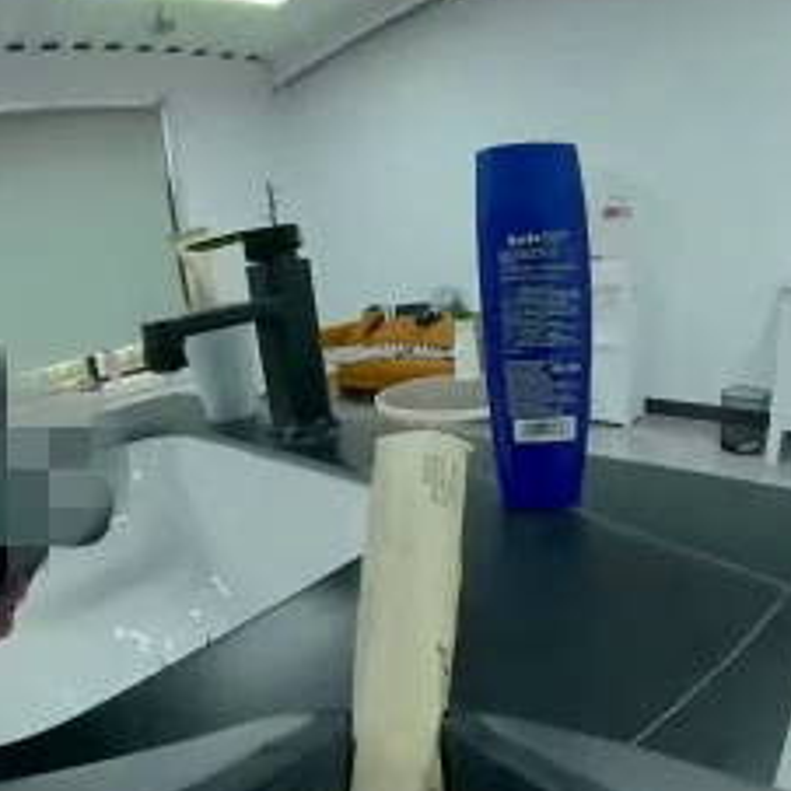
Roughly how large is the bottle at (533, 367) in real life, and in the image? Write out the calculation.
True size ~ 18.3 cm
Edge pixels: (533, 145), (533, 509)
Apparent size = 509 - 145 = 364 px
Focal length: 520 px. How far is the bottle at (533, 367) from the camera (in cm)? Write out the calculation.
Distance = focal length * true size / apparent size = 520 * 18.3 / 364 = 26.1 cm
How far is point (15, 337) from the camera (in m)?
3.417
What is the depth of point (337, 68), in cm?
364.4
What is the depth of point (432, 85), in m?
3.167
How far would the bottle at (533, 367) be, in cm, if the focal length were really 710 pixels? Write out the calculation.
Distance = focal length * true size / apparent size = 710 * 18.3 / 364 = 35.7 cm
